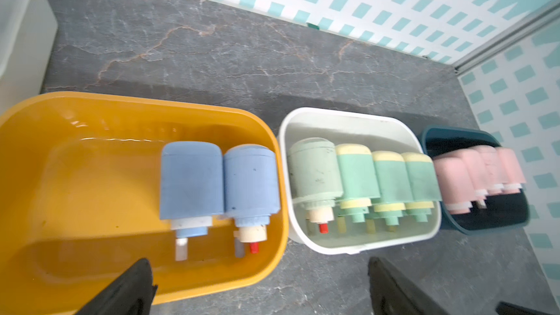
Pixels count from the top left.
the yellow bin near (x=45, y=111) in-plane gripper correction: Left: 18.5cm, up: 3.0cm
